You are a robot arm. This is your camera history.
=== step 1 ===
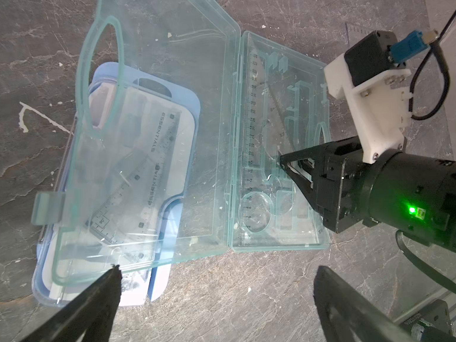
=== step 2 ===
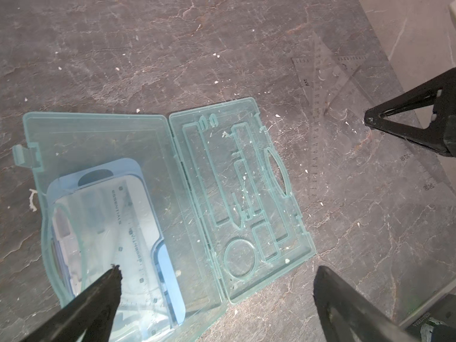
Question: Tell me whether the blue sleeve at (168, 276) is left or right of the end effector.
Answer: left

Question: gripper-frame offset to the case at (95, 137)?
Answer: 16.3 centimeters left / 0.4 centimeters up / 19.1 centimeters forward

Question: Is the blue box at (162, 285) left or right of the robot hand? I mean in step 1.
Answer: left

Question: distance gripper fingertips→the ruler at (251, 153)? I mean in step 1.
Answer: 17.7 centimeters

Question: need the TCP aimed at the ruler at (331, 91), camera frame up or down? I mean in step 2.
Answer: up

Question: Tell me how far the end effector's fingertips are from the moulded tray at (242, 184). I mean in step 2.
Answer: 21.6 centimeters

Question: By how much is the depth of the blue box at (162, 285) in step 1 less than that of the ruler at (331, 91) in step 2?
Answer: 22.5 centimeters

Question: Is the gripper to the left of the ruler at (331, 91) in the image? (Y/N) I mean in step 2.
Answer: Y

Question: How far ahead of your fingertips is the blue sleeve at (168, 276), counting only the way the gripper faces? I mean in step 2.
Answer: 9.2 centimeters

